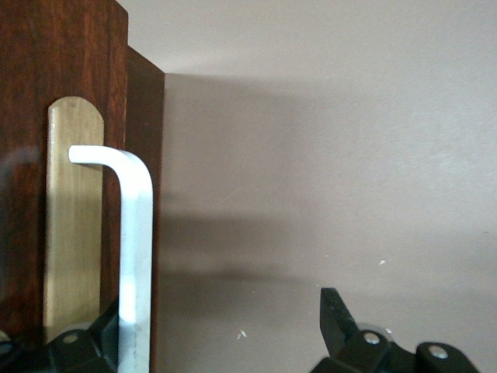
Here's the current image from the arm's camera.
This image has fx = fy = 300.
The white bar handle at (135, 182) sits 8.7 cm from the gripper's fingertips.
